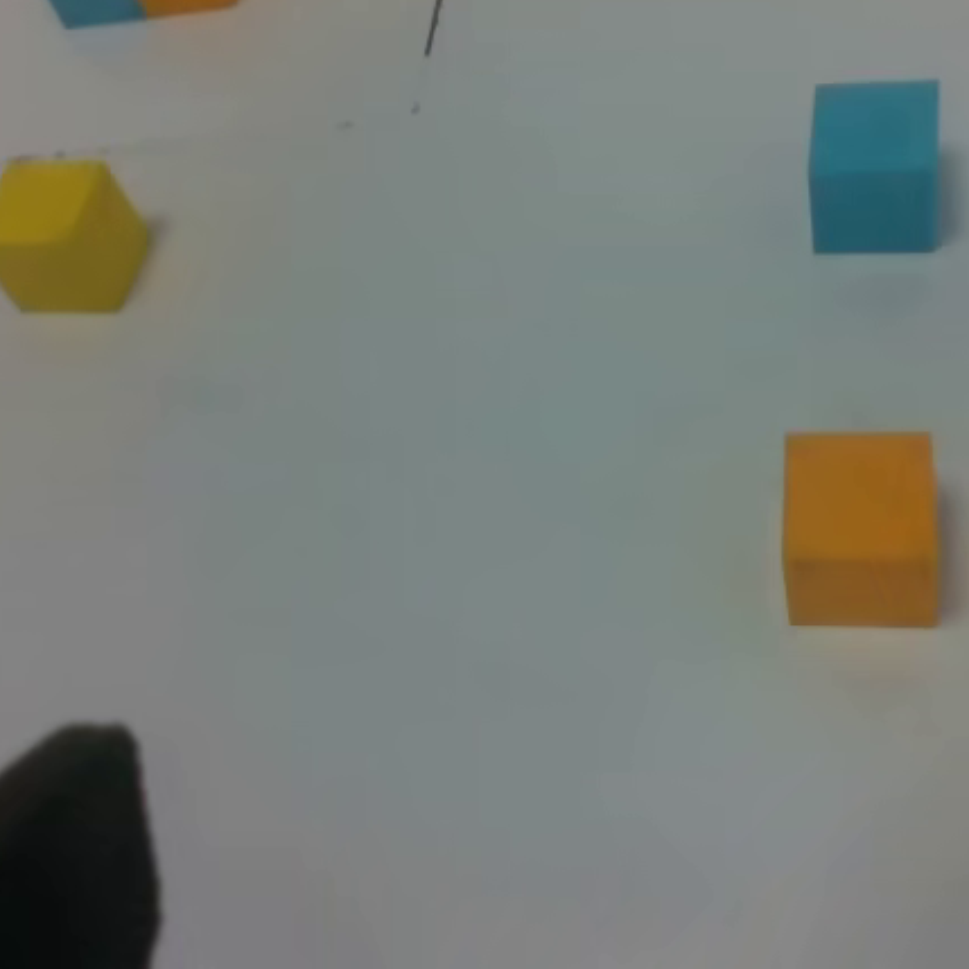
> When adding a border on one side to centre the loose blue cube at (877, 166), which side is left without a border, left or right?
Left
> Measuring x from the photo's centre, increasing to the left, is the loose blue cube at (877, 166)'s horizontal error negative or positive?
Negative
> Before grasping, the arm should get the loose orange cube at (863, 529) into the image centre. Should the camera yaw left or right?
Right
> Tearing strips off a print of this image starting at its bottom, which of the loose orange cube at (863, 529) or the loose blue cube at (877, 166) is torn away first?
The loose orange cube
